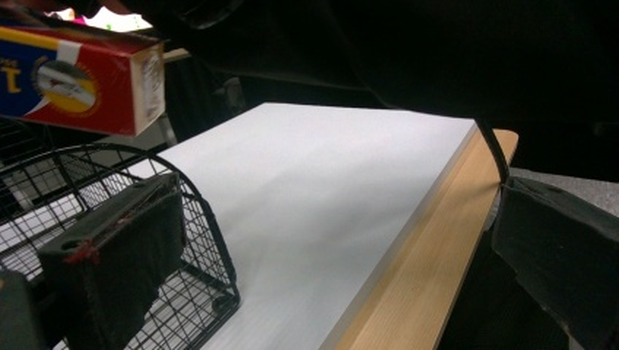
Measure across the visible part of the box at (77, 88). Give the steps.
Real size ≈ 5.9 cm
Opposite edges: (71, 128), (87, 28)
Size in the image = √((87 - 71)² + (128 - 28)²) = 101 px
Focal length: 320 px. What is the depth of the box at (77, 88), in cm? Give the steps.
Depth = focal length · real size / size in the image = 320 · 5.9 / 101 = 18.7 cm
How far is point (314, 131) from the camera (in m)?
0.588
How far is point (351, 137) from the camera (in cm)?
53.8
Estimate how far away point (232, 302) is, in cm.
25.5
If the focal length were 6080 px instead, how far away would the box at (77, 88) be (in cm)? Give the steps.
Depth = focal length · real size / size in the image = 6080 · 5.9 / 101 = 355.2 cm
